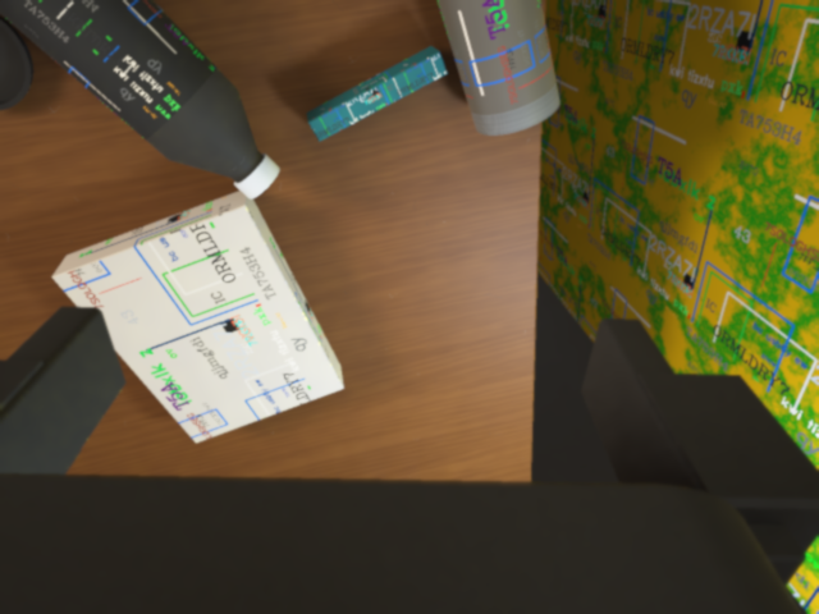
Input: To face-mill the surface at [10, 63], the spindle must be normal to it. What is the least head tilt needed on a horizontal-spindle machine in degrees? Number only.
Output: 90
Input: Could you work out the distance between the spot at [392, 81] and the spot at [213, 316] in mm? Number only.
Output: 222
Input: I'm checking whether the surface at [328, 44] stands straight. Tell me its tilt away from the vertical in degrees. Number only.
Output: 90
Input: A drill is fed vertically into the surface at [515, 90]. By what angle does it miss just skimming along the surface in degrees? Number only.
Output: 79
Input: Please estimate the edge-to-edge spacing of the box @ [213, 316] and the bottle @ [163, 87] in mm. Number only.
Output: 6
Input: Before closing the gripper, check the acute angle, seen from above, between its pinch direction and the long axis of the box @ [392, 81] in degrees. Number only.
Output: 26
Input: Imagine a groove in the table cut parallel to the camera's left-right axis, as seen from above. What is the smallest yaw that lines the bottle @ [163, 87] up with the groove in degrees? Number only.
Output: 53
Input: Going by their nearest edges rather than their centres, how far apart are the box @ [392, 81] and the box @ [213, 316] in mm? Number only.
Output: 68
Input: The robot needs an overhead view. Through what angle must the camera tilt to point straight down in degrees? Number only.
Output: 36
